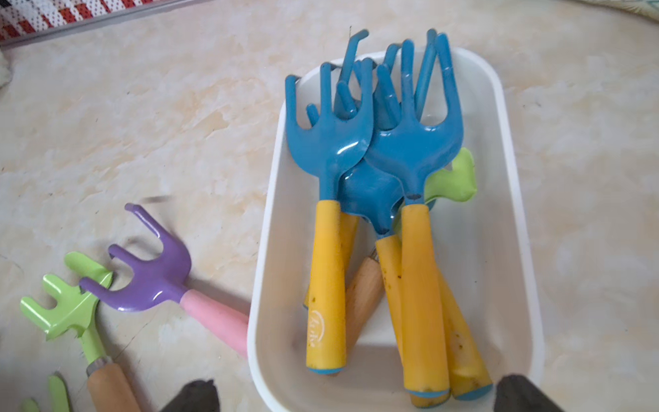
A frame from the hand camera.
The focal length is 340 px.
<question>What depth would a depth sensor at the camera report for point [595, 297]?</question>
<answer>approximately 217 millimetres</answer>
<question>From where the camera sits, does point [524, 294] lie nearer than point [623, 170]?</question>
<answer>yes</answer>
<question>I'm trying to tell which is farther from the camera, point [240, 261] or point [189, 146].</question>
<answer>point [189, 146]</answer>
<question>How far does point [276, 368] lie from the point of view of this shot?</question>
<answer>approximately 209 millimetres</answer>
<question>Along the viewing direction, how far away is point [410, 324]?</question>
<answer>approximately 190 millimetres</answer>
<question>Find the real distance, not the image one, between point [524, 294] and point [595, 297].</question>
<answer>approximately 91 millimetres</answer>
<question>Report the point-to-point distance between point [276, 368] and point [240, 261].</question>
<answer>approximately 115 millimetres</answer>
